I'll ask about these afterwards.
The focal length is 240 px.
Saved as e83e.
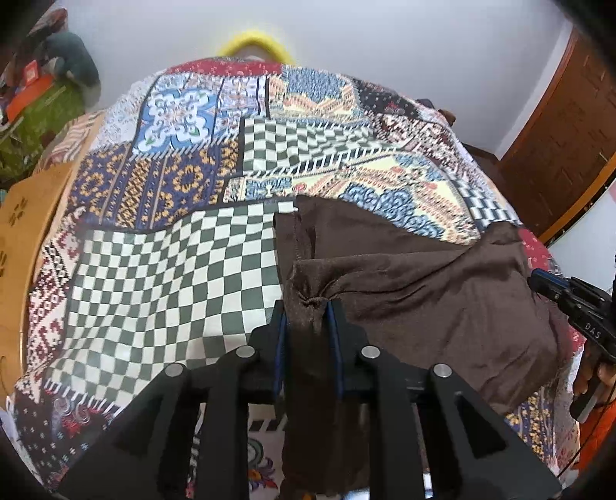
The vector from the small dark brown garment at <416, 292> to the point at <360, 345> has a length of 0.080 metres.
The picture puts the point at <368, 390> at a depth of 0.062 metres.
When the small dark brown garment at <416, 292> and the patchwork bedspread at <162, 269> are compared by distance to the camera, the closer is the small dark brown garment.
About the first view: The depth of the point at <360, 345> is 0.079 metres.
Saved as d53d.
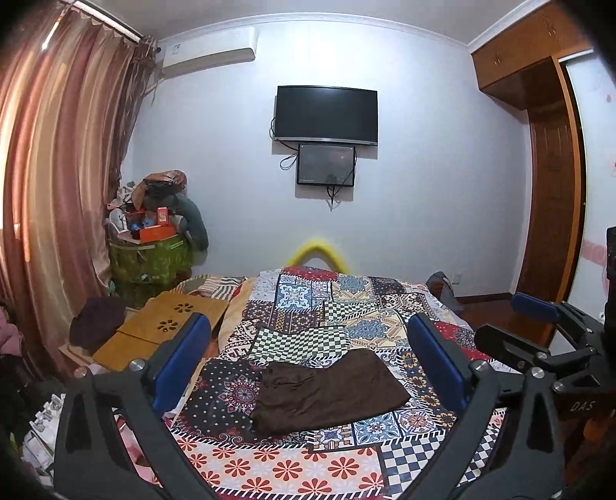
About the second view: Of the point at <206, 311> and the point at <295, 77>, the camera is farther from the point at <295, 77>.
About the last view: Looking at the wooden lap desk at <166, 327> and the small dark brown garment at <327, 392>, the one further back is the wooden lap desk.
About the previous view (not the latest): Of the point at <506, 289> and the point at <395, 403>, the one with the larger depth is the point at <506, 289>.
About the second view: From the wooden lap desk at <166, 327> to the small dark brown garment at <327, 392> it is 0.600 metres.
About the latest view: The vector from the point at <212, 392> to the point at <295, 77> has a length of 1.926 metres.
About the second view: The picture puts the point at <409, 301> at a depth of 0.872 metres.
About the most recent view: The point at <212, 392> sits 0.382 metres from the camera.
